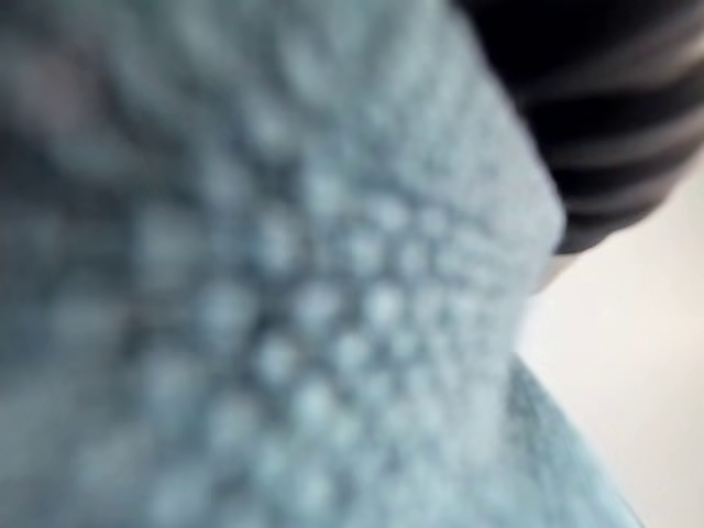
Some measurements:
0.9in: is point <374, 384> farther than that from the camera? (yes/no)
Yes.
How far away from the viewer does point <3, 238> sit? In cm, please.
4.1cm.
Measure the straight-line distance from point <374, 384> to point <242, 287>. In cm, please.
3.6cm.
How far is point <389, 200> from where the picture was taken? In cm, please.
4.3cm.
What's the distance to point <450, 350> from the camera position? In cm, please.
6.3cm.
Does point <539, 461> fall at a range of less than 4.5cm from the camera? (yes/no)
No.
